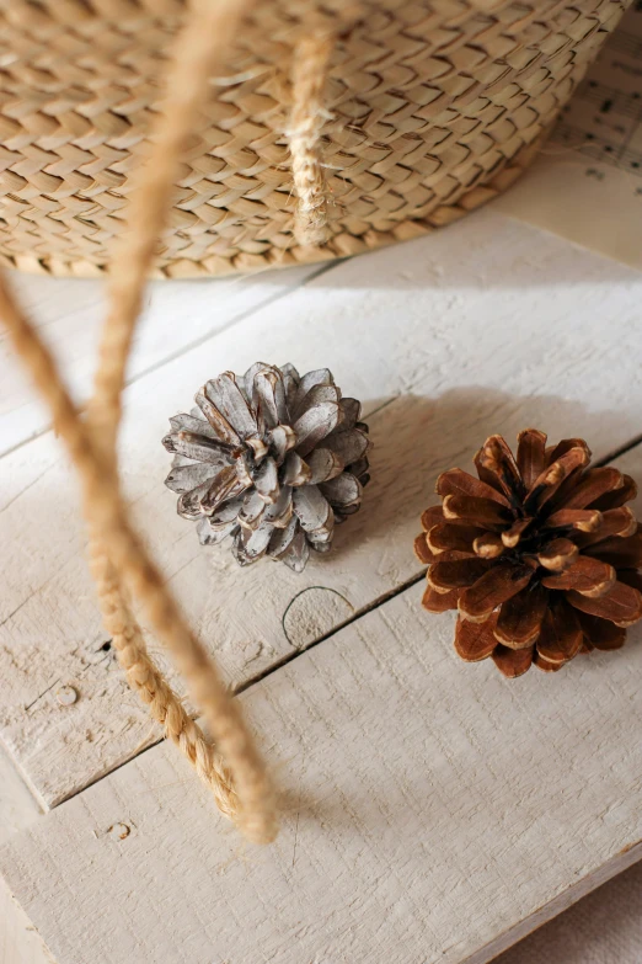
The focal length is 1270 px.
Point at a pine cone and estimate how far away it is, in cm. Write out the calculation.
Pixel: (268, 463)
Edge pixels: (180, 502), (359, 421)
Span in pixels = √((359 - 180)² + (502 - 421)²) = 196 px
Physical span ≈ 5.0 cm
Depth = focal length · physical span / span in pixels = 1270 · 5.0 / 196 = 32.4 cm
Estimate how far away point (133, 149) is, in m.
0.315
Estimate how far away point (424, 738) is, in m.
0.328
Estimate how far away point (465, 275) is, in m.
0.378
